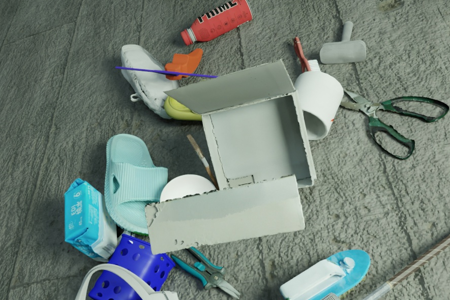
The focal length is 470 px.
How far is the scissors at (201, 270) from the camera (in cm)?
76.9
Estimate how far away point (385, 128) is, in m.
0.83
